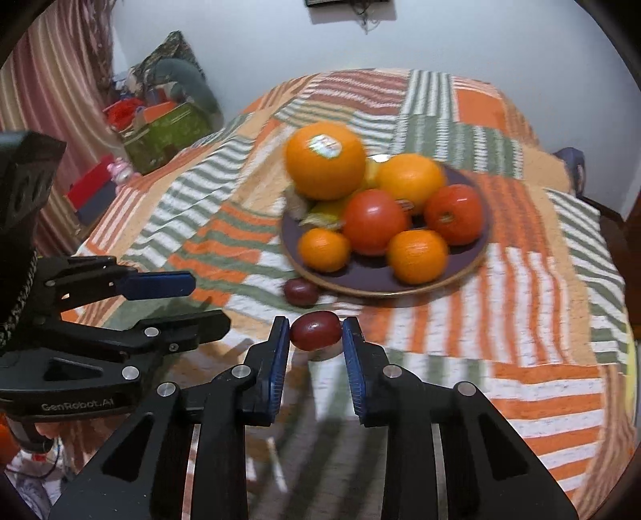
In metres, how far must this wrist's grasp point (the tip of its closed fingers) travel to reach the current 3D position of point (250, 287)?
0.073

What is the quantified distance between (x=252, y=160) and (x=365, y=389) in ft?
0.951

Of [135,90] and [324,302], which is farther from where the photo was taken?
[135,90]

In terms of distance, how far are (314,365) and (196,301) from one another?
111 millimetres

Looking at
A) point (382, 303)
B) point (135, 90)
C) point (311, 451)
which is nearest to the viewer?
point (311, 451)

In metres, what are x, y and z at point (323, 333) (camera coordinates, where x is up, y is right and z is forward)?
(-0.032, 0.005, 0.114)

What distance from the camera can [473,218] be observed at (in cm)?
14.0

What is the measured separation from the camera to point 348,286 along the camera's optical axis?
15.5 centimetres

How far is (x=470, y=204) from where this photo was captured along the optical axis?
5.51 inches

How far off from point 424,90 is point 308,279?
0.479 m

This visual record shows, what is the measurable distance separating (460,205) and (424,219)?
3.5 cm

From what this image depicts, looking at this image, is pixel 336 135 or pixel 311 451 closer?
pixel 311 451

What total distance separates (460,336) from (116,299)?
292 mm

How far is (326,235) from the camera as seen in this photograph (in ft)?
0.540

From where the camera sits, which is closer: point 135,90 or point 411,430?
point 411,430

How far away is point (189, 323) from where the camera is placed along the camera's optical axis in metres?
0.108

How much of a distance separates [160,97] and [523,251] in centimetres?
168.8

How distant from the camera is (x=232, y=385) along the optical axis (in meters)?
0.069

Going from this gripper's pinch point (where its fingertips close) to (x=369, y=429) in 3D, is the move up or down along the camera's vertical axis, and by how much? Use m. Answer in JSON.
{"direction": "down", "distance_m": 0.046}

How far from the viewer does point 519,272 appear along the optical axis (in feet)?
0.458

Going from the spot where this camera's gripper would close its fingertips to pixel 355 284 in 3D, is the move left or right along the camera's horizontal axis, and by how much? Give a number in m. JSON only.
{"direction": "right", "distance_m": 0.026}

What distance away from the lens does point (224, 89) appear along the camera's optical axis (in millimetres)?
1151

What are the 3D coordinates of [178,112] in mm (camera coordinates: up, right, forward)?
(897, -796, 1092)

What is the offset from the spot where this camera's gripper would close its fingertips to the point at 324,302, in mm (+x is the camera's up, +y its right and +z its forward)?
(12, 6, 35)

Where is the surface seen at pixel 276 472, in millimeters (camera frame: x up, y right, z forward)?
(-103, -18, 90)

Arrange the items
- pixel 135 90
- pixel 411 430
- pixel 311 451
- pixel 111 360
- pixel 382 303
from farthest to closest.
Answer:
pixel 135 90 → pixel 382 303 → pixel 311 451 → pixel 111 360 → pixel 411 430

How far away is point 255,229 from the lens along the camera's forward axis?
0.756 feet
